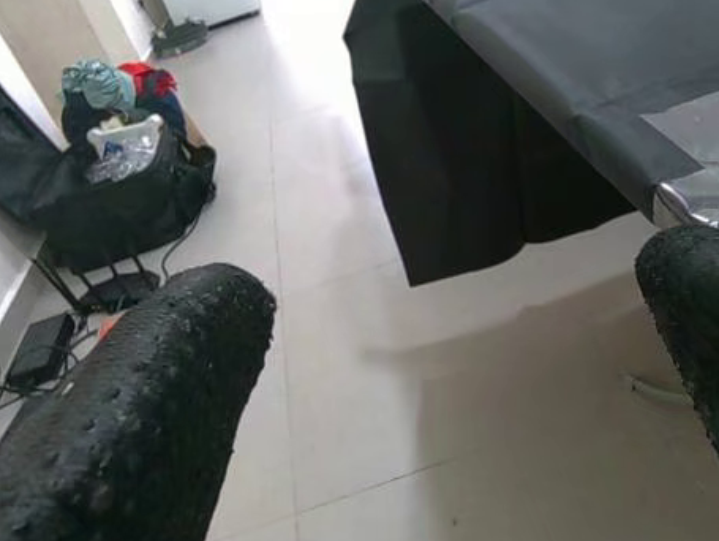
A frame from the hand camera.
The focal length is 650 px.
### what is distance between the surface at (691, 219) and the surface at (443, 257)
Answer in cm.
75.1 cm.

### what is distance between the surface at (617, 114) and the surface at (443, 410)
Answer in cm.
78.4 cm.

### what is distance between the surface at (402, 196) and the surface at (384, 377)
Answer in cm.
33.9 cm.

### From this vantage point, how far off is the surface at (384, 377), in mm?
1071 mm.

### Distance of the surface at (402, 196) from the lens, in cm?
87.1 cm.

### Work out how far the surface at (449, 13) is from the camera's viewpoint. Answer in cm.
42.9 cm.

